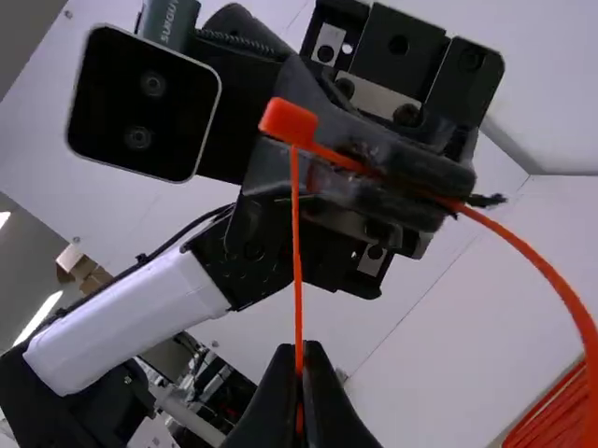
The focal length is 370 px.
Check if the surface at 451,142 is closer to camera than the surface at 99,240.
yes
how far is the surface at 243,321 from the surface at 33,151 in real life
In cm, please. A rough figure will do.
59 centimetres
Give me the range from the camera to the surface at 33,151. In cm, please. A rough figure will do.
79 centimetres
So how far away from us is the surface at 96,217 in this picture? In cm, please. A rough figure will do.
81 centimetres
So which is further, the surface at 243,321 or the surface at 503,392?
the surface at 243,321
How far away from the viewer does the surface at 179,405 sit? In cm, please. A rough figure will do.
113 centimetres
